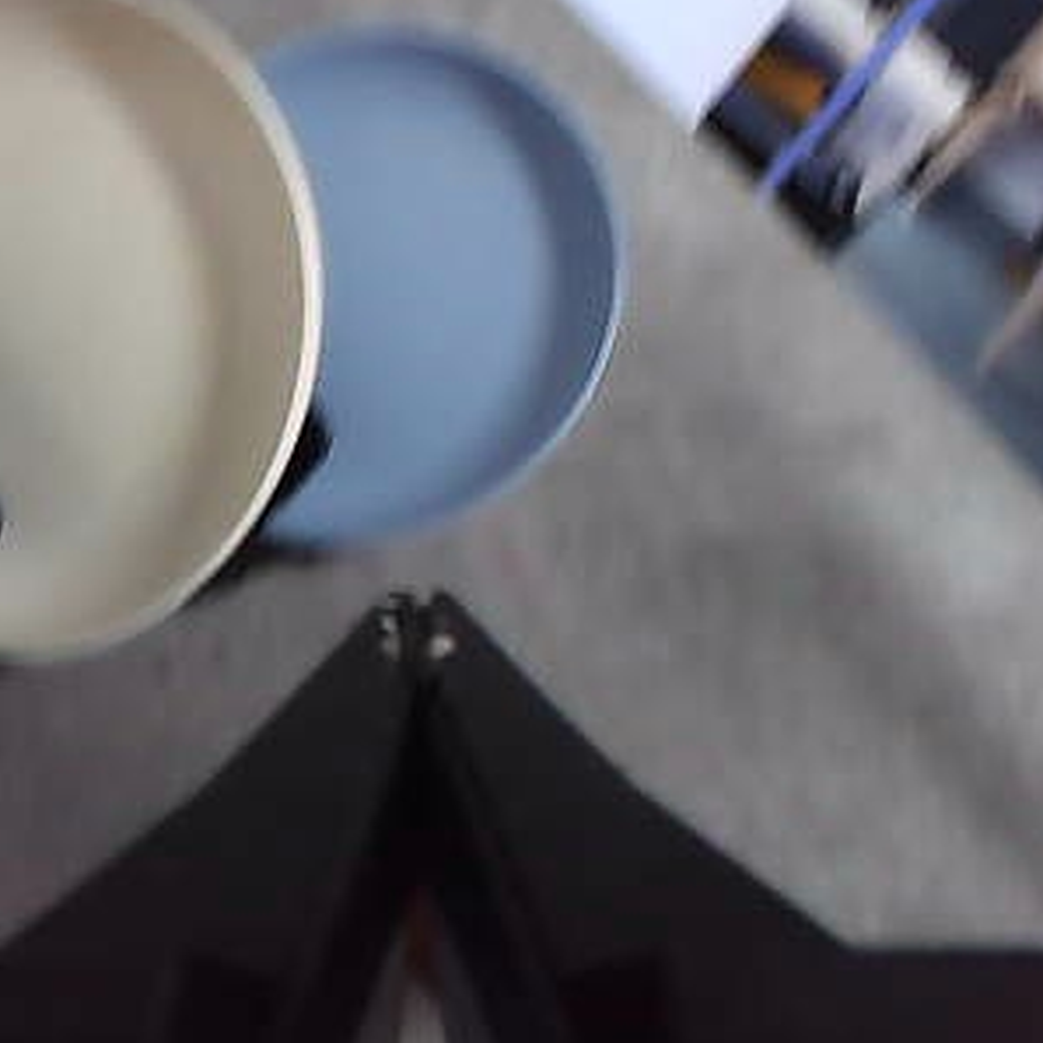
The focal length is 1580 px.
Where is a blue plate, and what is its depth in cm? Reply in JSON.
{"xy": [470, 236], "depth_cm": 58.3}
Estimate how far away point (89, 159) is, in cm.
47.8
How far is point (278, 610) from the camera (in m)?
0.577
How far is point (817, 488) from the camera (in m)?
0.835
